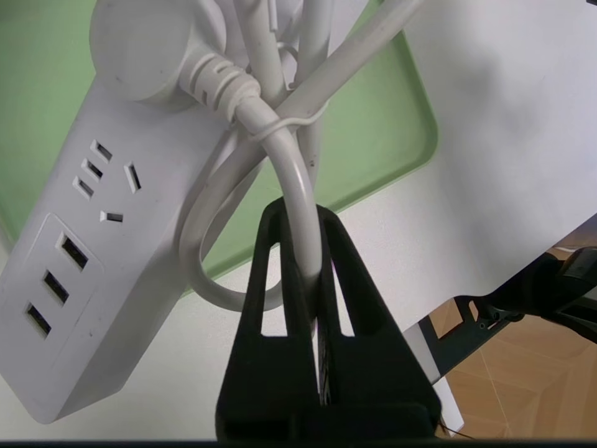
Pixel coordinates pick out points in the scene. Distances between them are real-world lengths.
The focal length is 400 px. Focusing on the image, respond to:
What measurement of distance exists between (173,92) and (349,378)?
0.341 ft

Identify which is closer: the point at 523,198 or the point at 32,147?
the point at 32,147

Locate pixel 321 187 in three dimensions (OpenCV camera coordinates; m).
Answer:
(0.020, -0.033, 0.366)

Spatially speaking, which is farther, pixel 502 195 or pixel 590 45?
pixel 590 45

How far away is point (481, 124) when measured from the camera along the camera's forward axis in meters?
0.46

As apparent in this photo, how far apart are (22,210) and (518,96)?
519 millimetres

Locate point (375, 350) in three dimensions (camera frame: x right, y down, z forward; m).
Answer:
(0.019, 0.031, 0.102)

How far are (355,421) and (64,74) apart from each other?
0.996 feet

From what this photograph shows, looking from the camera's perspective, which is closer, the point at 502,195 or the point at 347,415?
the point at 347,415

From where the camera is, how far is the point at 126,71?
0.432ft

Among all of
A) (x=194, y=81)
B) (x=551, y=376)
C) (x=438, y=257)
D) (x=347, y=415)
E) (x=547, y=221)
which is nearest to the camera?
(x=347, y=415)

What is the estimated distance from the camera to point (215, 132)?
14.2 cm

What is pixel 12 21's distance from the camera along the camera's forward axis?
26.1 cm

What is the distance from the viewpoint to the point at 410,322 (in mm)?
411

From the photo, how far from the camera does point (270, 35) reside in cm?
12.6

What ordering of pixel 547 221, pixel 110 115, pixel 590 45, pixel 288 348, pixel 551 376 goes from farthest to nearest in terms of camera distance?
1. pixel 551 376
2. pixel 590 45
3. pixel 547 221
4. pixel 110 115
5. pixel 288 348

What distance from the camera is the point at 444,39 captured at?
1.438ft

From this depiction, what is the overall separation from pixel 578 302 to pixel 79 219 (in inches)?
19.17

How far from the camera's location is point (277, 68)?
0.427ft

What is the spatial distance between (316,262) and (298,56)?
0.07 meters

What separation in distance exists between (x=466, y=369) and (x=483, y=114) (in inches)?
42.63

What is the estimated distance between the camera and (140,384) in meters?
0.29

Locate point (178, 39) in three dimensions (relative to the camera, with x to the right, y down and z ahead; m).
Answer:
(-0.038, -0.058, 0.123)
